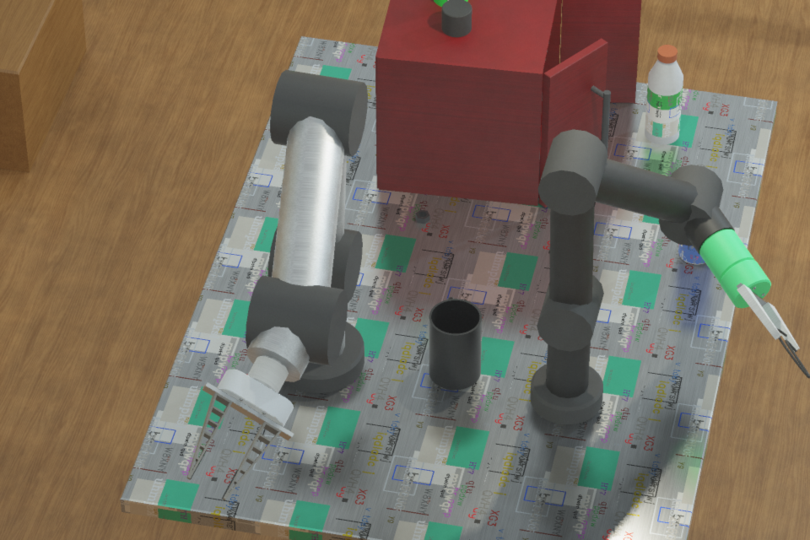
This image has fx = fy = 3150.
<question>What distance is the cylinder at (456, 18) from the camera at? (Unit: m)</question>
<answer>approximately 4.66 m</answer>
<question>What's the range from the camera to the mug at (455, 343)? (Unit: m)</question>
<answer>approximately 4.45 m</answer>
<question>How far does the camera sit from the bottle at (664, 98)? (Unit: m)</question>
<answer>approximately 4.84 m</answer>
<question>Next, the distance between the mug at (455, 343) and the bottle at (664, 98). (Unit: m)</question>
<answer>approximately 0.63 m</answer>
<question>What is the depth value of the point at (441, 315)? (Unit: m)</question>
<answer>approximately 4.50 m</answer>
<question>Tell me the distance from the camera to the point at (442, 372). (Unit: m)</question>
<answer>approximately 4.49 m</answer>
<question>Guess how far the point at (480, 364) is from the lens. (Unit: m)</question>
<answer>approximately 4.52 m</answer>
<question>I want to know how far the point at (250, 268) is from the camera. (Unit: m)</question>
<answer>approximately 4.70 m</answer>
